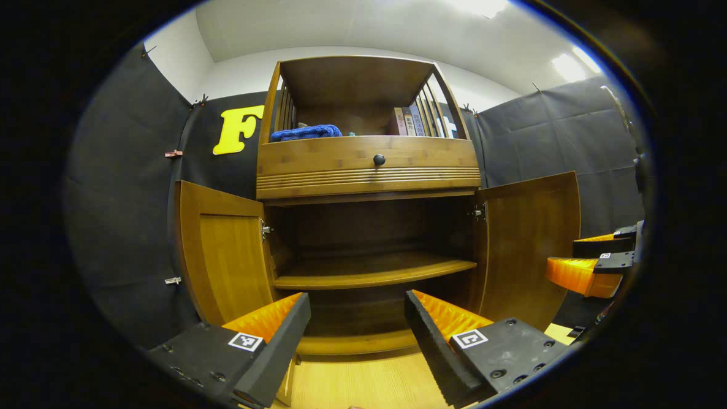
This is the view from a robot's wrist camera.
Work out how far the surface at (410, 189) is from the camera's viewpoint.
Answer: 44.4 cm
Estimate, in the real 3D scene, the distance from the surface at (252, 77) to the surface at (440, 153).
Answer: 130.4 cm
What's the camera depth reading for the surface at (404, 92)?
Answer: 77.0 cm
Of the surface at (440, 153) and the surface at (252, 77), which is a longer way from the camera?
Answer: The surface at (252, 77)
